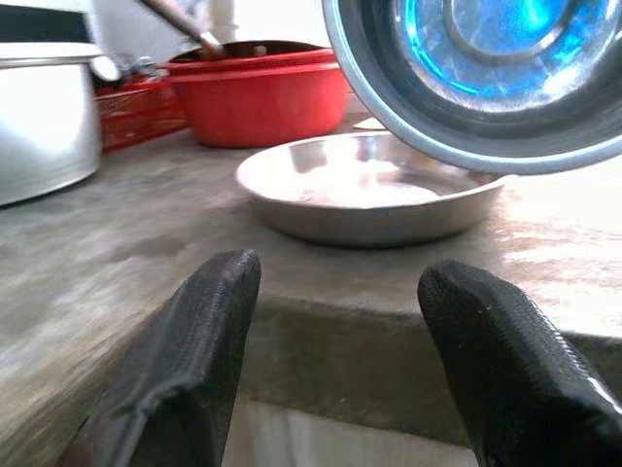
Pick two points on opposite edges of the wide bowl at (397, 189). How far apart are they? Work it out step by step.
Real size ~ 14.4 cm
Opposite edges: (245, 189), (501, 189)
Size in the image = 501 - 245 = 256 px
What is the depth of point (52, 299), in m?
0.20
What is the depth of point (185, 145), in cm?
55.5
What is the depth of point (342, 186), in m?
0.31
